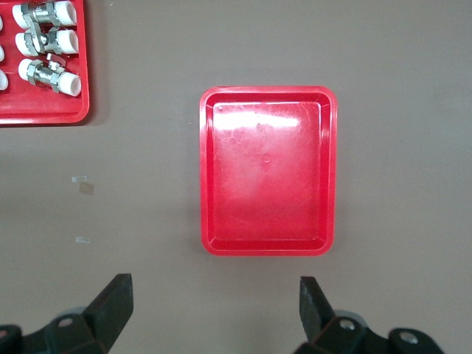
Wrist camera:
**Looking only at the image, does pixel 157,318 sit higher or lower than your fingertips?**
lower

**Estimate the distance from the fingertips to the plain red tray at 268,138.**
17.4 in

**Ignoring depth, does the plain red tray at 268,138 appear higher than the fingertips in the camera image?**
yes

